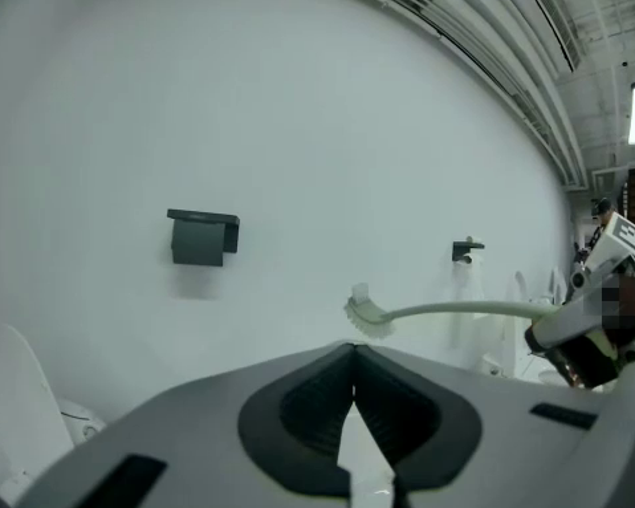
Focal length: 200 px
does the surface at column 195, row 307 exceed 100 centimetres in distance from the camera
no

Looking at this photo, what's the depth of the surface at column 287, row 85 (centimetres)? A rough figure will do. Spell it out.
sixty centimetres

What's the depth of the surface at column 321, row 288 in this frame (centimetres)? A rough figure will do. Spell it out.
sixty-seven centimetres

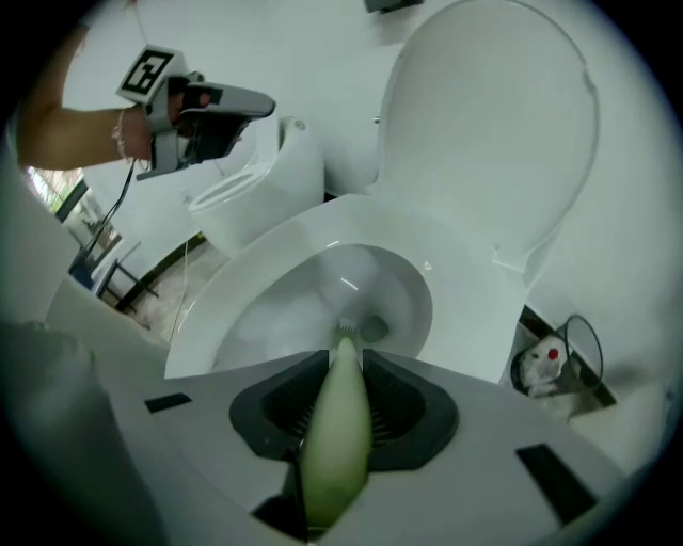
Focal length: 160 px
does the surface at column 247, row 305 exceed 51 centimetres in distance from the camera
no

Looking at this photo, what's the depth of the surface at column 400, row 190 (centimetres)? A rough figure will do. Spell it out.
thirty centimetres

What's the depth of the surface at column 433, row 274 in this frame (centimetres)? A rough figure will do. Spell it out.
twenty-one centimetres

